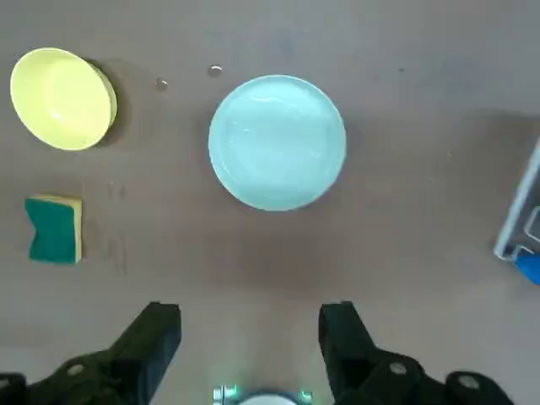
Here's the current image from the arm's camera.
If one arm comes in from the left edge of the photo and another from the right, which arm is nearer to the sponge, left or right?
Answer:
Left
Measuring x from the photo's centre, increasing to the left, is the sponge's horizontal error negative or positive?
Answer:
Positive
